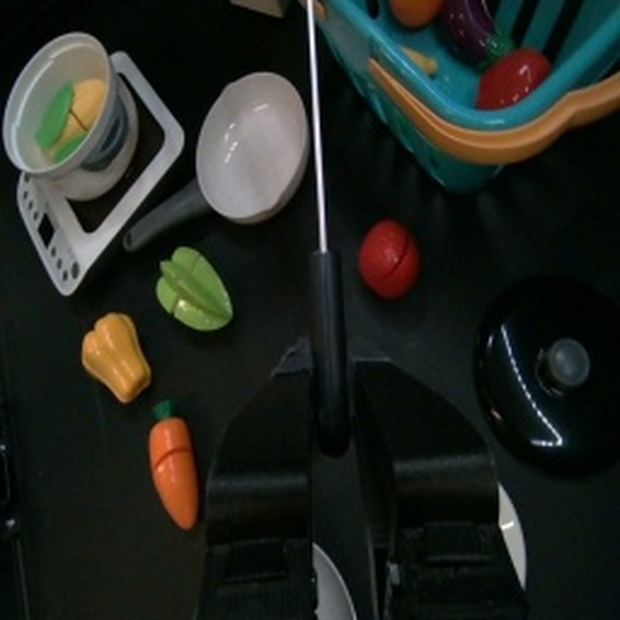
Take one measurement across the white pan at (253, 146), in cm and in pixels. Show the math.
True size ≈ 10.5 cm
Edges: (197, 158), (278, 212)
Size in the image = √((278 - 197)² + (212 - 158)²) = 97 px
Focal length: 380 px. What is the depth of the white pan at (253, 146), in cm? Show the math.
Distance from the camera = focal length × true size / size in the image = 380 × 10.5 / 97 = 41.1 cm
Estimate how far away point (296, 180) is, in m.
0.378
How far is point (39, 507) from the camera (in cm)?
40.4
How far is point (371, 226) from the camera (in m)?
0.363
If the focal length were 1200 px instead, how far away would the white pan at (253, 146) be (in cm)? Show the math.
Distance from the camera = focal length × true size / size in the image = 1200 × 10.5 / 97 = 129.9 cm
